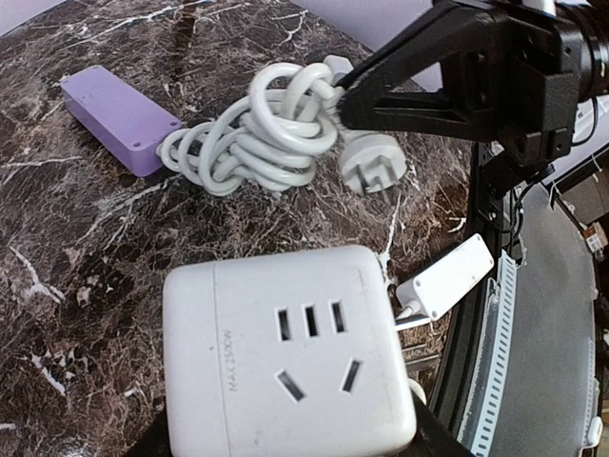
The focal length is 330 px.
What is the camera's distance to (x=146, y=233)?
256 millimetres

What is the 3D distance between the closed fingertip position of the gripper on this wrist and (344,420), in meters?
0.035

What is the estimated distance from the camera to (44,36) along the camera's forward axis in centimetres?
29.2

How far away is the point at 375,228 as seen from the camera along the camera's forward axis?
1.169 ft

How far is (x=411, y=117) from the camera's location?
13.8 cm

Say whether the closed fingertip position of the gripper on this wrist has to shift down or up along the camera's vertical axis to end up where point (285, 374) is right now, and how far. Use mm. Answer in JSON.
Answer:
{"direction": "up", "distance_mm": 23}

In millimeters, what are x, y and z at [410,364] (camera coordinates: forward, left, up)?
(298, -116, -136)

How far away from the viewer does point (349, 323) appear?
0.236 feet

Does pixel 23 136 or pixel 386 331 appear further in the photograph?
pixel 23 136

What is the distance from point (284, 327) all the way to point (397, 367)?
2.8 centimetres

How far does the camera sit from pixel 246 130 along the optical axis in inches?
5.85

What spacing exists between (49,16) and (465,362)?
728 mm

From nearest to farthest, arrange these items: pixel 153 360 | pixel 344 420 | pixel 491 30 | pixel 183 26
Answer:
1. pixel 344 420
2. pixel 491 30
3. pixel 153 360
4. pixel 183 26

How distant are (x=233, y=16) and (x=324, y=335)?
0.533 meters

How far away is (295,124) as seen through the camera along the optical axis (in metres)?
0.137

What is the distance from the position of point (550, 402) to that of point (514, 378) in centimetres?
13.0

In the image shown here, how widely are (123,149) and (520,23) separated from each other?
10.35 inches

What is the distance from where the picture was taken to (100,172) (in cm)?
26.1

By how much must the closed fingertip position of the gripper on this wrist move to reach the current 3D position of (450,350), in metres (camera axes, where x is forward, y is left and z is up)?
(0.232, -0.172, -0.083)

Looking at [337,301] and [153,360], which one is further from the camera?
[153,360]

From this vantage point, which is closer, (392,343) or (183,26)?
(392,343)

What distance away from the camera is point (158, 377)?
8.38 inches

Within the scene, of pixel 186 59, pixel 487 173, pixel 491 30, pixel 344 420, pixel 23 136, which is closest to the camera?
pixel 344 420

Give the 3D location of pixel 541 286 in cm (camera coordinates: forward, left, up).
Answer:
(45.8, -43.4, -10.0)

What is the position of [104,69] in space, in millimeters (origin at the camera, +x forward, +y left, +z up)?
(262, 193, 160)

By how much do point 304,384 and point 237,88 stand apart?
37.6cm

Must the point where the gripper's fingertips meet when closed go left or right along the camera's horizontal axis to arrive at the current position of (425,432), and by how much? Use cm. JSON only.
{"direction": "right", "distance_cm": 2.9}
